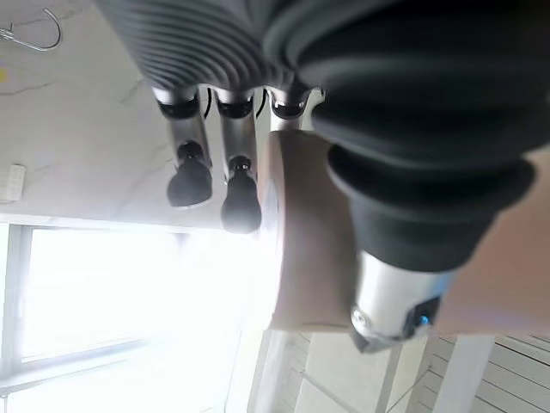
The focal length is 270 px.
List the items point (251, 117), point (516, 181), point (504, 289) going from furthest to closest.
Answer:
point (251, 117) > point (504, 289) > point (516, 181)

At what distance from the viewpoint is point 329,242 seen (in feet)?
0.290

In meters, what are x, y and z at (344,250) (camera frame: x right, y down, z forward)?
(0.022, 0.009, 0.088)

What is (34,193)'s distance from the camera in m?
1.516

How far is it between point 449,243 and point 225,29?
2.84 inches

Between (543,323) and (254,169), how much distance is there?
0.136m

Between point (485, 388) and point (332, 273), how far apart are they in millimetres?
2153

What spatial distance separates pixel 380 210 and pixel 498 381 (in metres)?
2.156

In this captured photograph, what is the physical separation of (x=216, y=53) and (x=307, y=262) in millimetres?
67

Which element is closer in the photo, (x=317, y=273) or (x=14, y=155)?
(x=317, y=273)

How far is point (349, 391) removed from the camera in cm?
156.8

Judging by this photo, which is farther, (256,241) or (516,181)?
(256,241)

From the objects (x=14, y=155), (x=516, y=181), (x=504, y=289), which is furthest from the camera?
(x=14, y=155)

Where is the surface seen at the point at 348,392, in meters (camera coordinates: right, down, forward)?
(0.418, 0.993, 1.568)

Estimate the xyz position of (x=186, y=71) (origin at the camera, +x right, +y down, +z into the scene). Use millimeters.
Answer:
(-28, -46, 81)

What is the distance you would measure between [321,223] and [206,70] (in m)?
0.059

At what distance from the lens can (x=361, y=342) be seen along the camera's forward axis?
90mm

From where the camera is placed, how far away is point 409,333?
0.263 feet

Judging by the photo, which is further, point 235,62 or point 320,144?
point 320,144

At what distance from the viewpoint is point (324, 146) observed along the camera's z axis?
0.098m

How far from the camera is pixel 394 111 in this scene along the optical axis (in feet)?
0.163

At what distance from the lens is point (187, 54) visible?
73 millimetres

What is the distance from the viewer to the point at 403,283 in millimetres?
69
